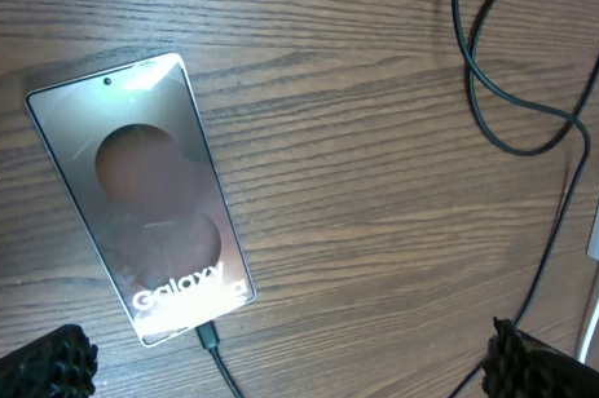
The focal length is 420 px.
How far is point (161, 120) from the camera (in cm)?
22.6
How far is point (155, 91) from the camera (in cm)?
21.9
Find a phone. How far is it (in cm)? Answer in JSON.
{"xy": [115, 118], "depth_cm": 21.6}
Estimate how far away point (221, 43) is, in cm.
23.7
